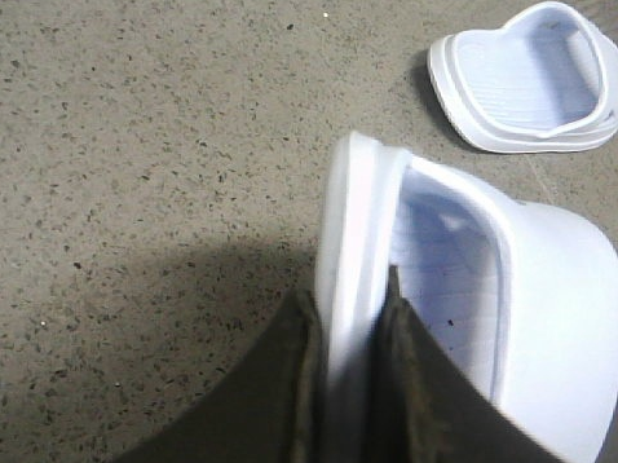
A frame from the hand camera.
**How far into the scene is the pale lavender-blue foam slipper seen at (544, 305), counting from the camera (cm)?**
It's about 16.1 centimetres away.

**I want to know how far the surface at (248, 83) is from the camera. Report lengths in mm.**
Close to 312 millimetres.

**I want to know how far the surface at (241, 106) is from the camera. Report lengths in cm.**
30.2 centimetres or so.

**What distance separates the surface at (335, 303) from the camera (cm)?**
11.8 centimetres from the camera.

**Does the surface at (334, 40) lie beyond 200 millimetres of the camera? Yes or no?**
yes

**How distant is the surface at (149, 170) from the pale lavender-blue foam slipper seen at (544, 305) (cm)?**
I get 16.5 centimetres.

